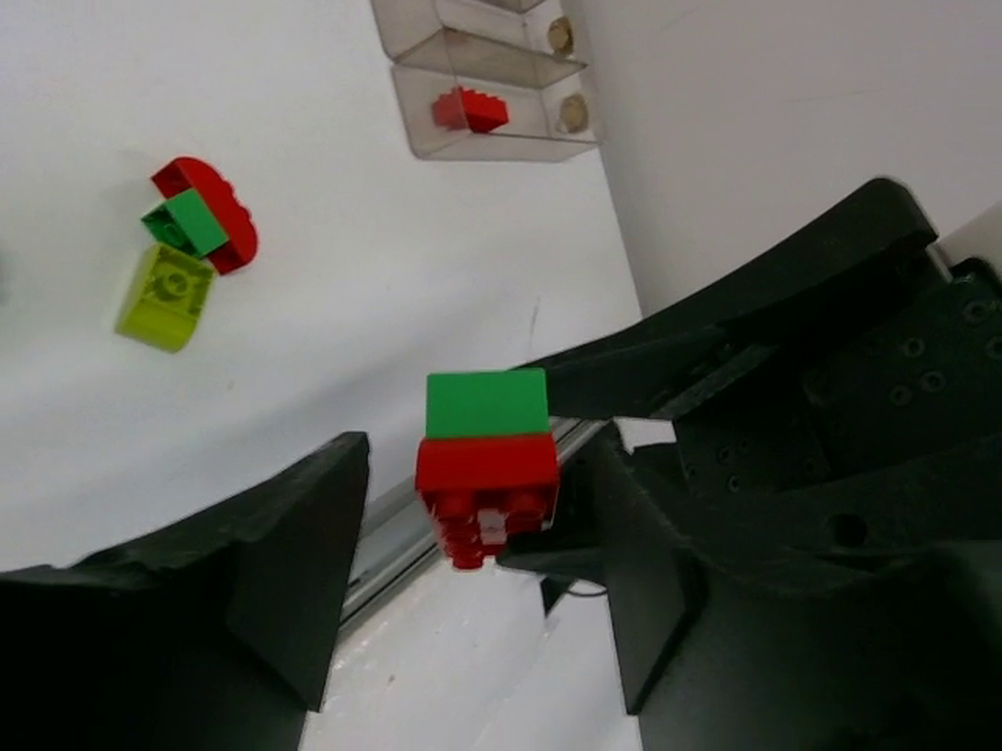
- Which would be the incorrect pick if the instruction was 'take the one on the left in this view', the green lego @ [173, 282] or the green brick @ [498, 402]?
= the green brick
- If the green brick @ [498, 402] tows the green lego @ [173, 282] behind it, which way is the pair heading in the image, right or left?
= right
